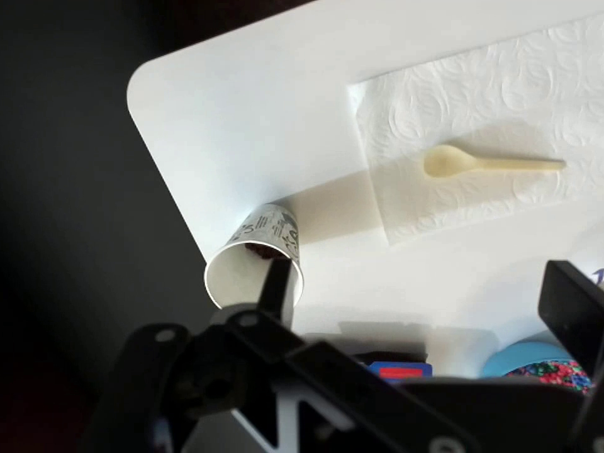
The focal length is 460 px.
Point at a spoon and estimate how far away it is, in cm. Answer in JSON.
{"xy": [447, 161], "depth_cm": 47.5}
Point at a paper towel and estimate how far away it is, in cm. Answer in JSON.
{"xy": [539, 96], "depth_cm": 44.9}
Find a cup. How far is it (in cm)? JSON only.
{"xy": [265, 240], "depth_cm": 41.0}
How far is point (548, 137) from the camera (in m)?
0.466
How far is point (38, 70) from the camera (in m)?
0.735
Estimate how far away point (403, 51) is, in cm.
43.6
